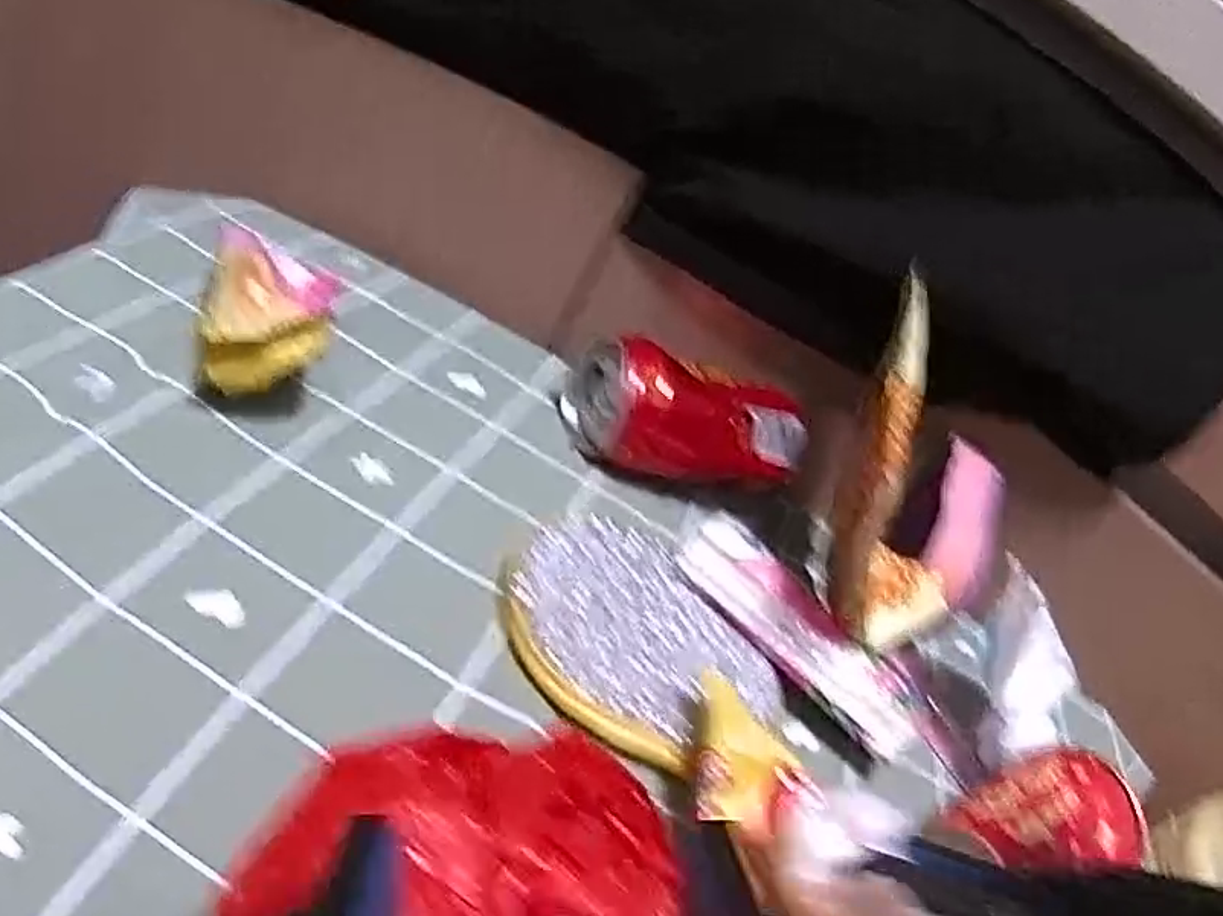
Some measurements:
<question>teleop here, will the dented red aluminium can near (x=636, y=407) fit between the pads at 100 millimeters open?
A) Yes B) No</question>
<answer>A) Yes</answer>
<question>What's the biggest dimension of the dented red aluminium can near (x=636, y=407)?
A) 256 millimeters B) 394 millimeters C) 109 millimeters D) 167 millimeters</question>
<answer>C) 109 millimeters</answer>
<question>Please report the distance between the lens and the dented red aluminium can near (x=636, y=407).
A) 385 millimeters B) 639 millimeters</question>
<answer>A) 385 millimeters</answer>
